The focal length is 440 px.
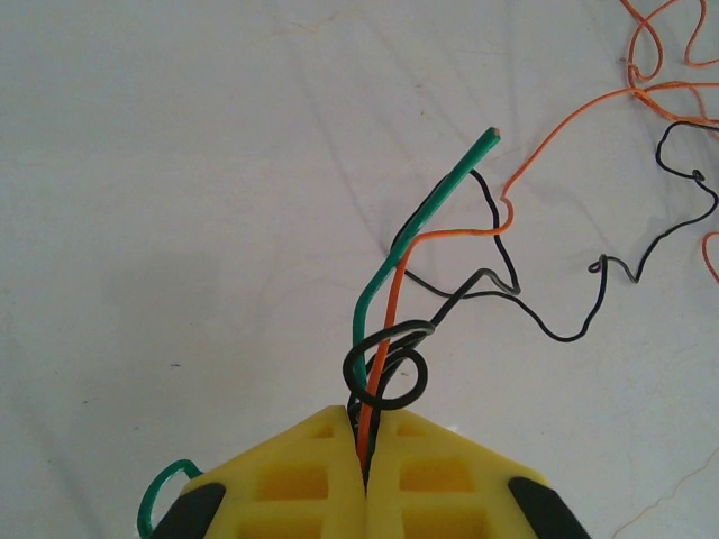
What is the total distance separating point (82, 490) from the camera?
12.9 cm

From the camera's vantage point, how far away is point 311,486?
0.238 ft

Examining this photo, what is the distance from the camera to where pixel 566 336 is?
0.678 feet

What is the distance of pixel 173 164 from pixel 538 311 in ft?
0.532

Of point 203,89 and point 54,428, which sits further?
point 203,89

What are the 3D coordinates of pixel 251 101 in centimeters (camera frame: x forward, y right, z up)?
(15.3, -3.8, 5.8)

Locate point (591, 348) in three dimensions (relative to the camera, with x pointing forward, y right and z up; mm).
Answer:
(213, 112, -39)

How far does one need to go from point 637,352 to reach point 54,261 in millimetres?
256

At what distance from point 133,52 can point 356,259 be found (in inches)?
3.94

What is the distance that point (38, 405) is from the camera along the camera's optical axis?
12.5 centimetres

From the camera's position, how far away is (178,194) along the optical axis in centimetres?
14.2

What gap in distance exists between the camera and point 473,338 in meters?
0.186

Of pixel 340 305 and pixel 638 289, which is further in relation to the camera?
pixel 638 289

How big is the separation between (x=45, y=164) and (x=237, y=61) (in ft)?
0.225

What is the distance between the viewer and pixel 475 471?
0.217 ft

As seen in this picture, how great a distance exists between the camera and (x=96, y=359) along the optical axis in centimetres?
13.1

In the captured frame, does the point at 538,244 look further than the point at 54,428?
Yes
